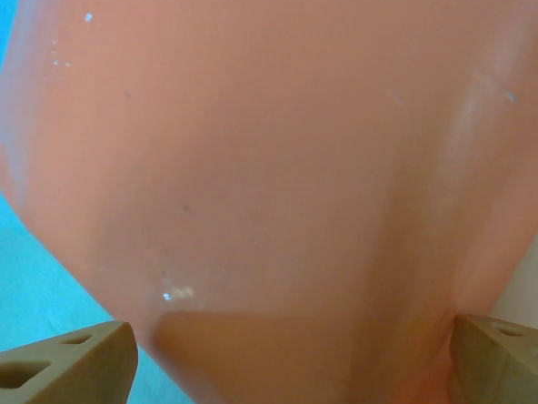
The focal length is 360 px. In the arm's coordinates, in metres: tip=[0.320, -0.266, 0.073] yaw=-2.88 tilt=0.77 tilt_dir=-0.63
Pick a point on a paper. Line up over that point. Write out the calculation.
Paper: pixel (291, 168)
Going straight down, the gripper lands at: (290, 332)
Offset right in the picture: about 0.005 m
Offset up in the picture: about 0.042 m
Picture right, in the arm's axes = (cos(yaw), sin(yaw)) = (cos(-2.88), sin(-2.88)) = (-0.966, -0.259)
Picture up, in the arm's axes = (-sin(yaw), cos(yaw)) = (0.259, -0.966)
Move = offset right * picture right + offset up * picture up = 0.005 * (-0.966, -0.259) + 0.042 * (0.259, -0.966) = (0.006, -0.042) m
Target = tip + move = (0.320, -0.266) + (0.006, -0.042) = (0.326, -0.308) m
Length of the move = sqrt(0.006^2 + (-0.042)^2) = 0.042 m
Lined up before moving (within 0.02 m)? 0.042 >= 0.02, so no
